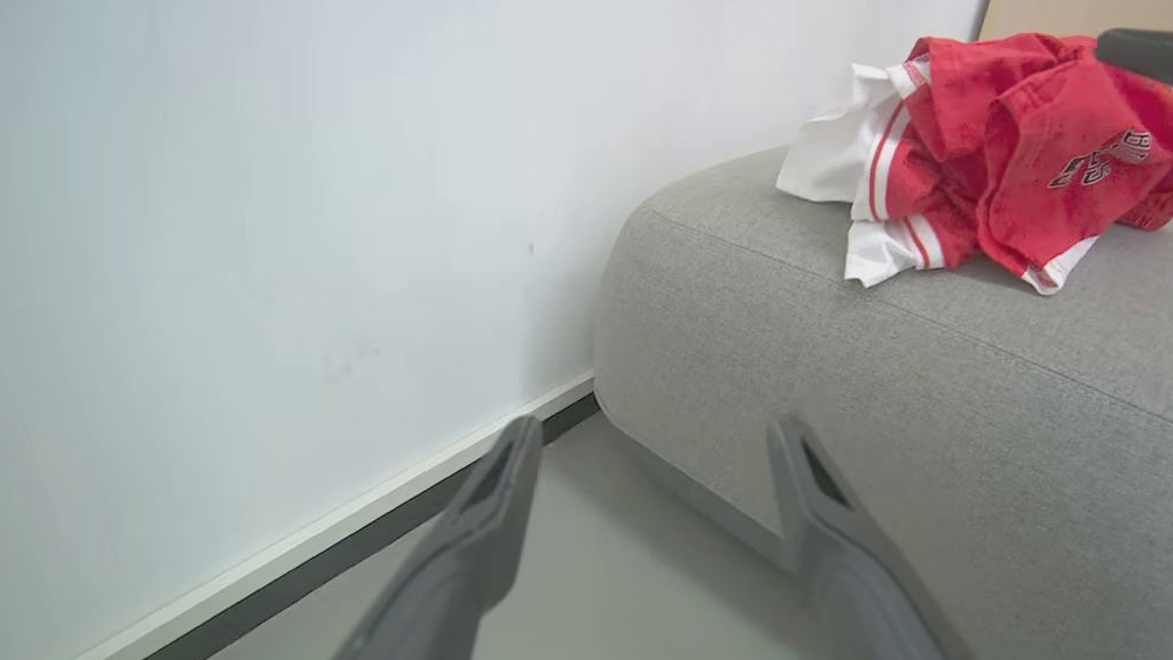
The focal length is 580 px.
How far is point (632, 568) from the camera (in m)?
0.562
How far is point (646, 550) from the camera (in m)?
0.578
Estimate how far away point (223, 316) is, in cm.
38.1
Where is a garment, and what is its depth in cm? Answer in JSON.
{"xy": [1004, 146], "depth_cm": 33.7}
